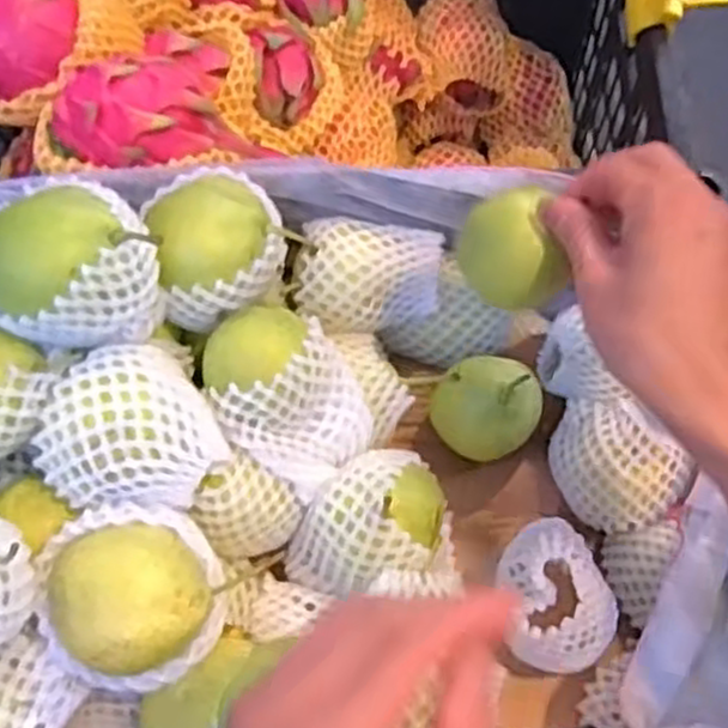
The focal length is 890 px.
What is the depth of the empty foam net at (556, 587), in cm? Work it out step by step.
Edge pixels: (556, 517), (556, 676)
Actual size ≈ 8.3 cm
Size in the image = 676 − 517 = 159 px
Distance = focal length × actual size ÷ size in the image = 890 × 8.3 ÷ 159 = 46.5 cm
